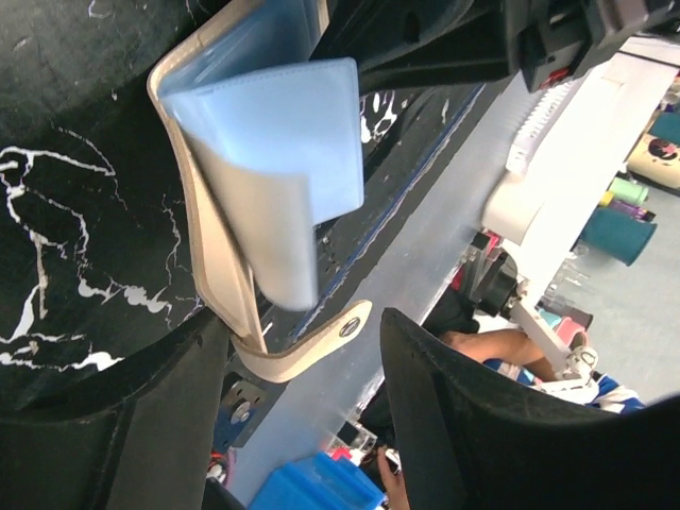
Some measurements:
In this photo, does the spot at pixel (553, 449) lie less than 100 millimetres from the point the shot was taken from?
Yes
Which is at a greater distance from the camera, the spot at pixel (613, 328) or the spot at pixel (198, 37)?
The spot at pixel (613, 328)
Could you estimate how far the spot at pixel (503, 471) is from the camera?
57 millimetres
